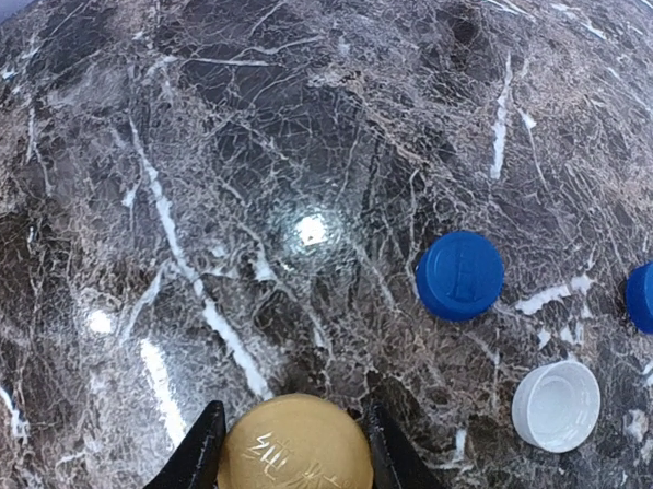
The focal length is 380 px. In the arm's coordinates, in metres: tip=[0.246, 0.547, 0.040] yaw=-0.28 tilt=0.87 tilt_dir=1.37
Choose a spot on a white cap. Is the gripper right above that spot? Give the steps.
White cap: at (557, 398)
Where the gripper would land: (294, 417)
Gap right in the picture ≈ 0.092 m
Gap up in the picture ≈ -0.005 m (measured in the arm's xy plane; from this camera angle, the point appears above the landing spot)
Picture right, in the arm's axes = (cos(yaw), sin(yaw)) = (cos(-0.28), sin(-0.28)) = (0.961, -0.276)
Picture up, in the arm's axes = (-sin(yaw), cos(yaw)) = (0.276, 0.961)
Move = gap right × picture right + gap up × picture up = 0.092 × (0.961, -0.276) + (-0.005) × (0.276, 0.961) = (0.087, -0.030) m
New position = tip + move = (0.246, 0.547) + (0.087, -0.030) = (0.333, 0.517) m
Length of the move = √(0.087² + (-0.030)²) = 0.092 m
Lined up (within 0.02 m)? 0.092 ≥ 0.02, so no
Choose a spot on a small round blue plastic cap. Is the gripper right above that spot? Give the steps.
Small round blue plastic cap: at (459, 275)
Where the gripper would land: (294, 417)
Gap right in the picture ≈ 0.053 m
Gap up in the picture ≈ 0.042 m
Picture right, in the arm's axes = (cos(yaw), sin(yaw)) = (cos(-0.28), sin(-0.28)) = (0.961, -0.276)
Picture up, in the arm's axes = (-sin(yaw), cos(yaw)) = (0.276, 0.961)
Move = gap right × picture right + gap up × picture up = 0.053 × (0.961, -0.276) + 0.042 × (0.276, 0.961) = (0.063, 0.026) m
New position = tip + move = (0.246, 0.547) + (0.063, 0.026) = (0.309, 0.573) m
Length of the move = √(0.063² + 0.026²) = 0.068 m
Lined up (within 0.02 m)? 0.068 ≥ 0.02, so no
